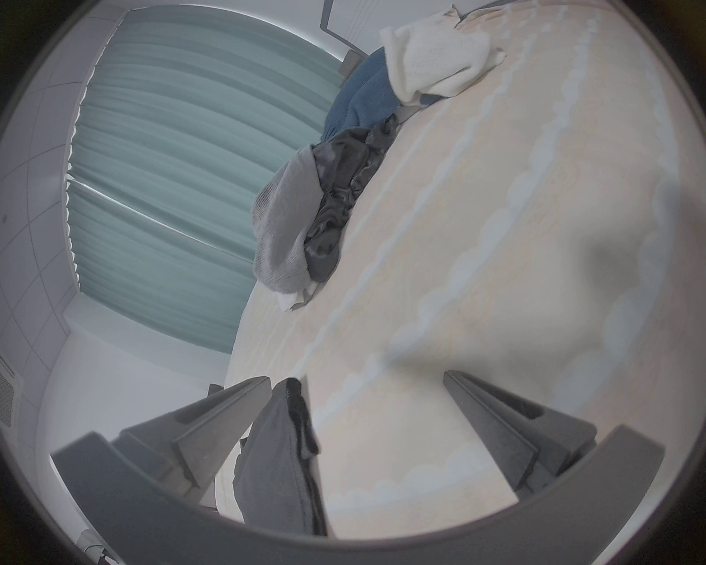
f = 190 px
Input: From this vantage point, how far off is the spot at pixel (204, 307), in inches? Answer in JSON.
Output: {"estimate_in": 69.0}
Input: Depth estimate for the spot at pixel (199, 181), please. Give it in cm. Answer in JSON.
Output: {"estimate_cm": 108.0}
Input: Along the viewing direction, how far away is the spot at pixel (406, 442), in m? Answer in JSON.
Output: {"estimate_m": 0.083}
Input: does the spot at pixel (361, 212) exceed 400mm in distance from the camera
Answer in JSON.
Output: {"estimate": false}
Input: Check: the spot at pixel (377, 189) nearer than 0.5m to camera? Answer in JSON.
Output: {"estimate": true}
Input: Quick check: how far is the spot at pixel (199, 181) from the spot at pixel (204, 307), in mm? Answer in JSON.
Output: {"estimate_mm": 1315}
